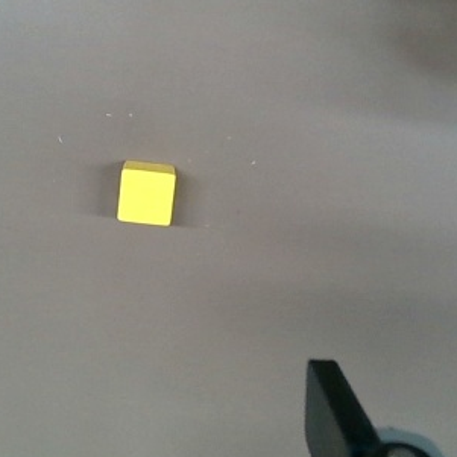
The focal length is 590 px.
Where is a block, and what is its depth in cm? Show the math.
Position in the image: (148, 192)
Endpoints: (143, 223), (150, 163)
Apparent size = sqrt((150 - 143)**2 + (223 - 163)**2) = 60 px
Real size ~ 5.8 cm
Distance from the camera = focal length * real size / apparent size = 590 * 5.8 / 60 = 57.0 cm
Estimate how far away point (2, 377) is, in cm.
62.8
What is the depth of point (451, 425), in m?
0.647
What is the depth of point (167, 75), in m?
0.576
